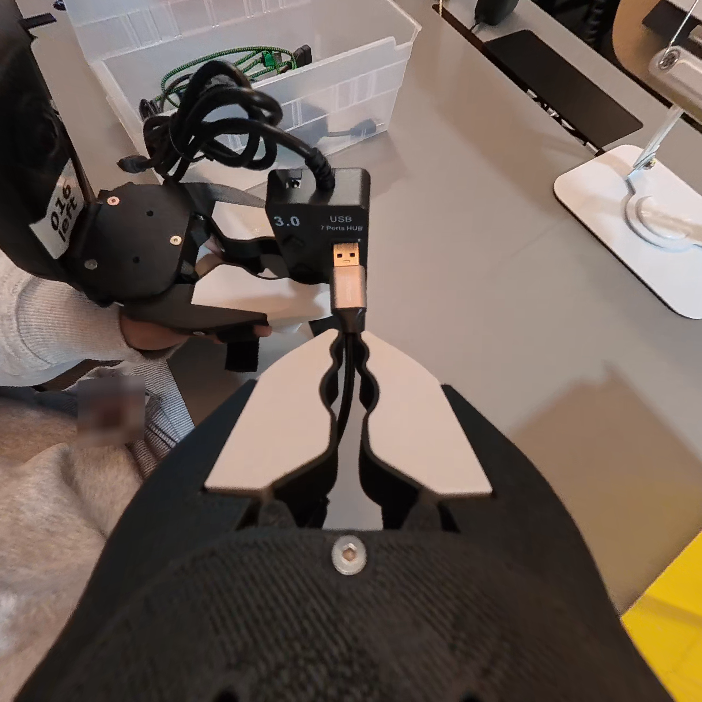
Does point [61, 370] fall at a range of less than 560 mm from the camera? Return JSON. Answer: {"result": true}
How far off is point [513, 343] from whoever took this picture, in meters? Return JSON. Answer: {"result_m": 0.298}
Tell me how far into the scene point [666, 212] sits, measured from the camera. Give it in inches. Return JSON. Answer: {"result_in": 13.9}
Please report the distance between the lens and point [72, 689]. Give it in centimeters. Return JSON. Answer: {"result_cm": 3.7}
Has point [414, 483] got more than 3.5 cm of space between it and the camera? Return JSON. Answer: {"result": true}
